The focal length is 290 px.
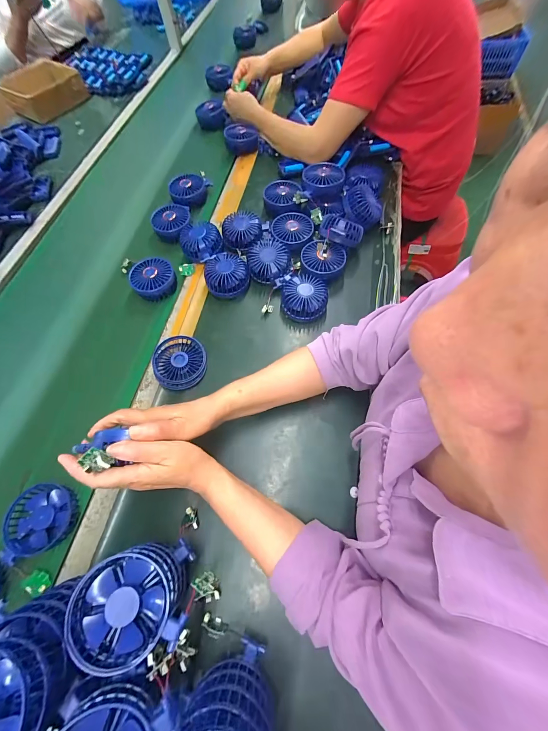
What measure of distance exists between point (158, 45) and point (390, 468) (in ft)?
5.579

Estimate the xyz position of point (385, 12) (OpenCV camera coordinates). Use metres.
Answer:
(0.196, -0.625, 0.513)

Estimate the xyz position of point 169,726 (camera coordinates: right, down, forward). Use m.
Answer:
(-0.087, 0.301, 0.242)

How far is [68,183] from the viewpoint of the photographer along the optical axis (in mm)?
773

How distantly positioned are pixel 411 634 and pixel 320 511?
8.73 inches

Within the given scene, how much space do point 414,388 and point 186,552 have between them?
33.1 centimetres

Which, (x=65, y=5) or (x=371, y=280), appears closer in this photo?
(x=371, y=280)

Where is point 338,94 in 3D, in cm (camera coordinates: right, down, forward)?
(13.4, -56.2, 60.2)

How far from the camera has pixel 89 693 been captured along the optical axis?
26.4 centimetres

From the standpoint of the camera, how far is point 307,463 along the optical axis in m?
0.446

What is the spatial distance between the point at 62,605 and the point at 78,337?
506mm

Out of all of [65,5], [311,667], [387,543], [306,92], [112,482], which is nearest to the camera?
[387,543]

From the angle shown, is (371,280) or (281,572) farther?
(371,280)

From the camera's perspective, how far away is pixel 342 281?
1.954 ft

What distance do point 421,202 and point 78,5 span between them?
1.395 meters

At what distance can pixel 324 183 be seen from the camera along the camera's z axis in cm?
58.4

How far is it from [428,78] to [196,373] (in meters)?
0.747

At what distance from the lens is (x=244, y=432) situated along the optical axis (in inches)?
18.53

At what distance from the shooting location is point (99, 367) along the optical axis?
0.663m

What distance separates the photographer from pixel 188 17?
114.3 centimetres

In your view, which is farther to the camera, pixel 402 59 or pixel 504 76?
pixel 504 76

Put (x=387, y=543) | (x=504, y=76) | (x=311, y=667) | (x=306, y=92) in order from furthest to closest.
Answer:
(x=504, y=76) > (x=306, y=92) > (x=311, y=667) > (x=387, y=543)

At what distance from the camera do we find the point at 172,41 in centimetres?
105.4
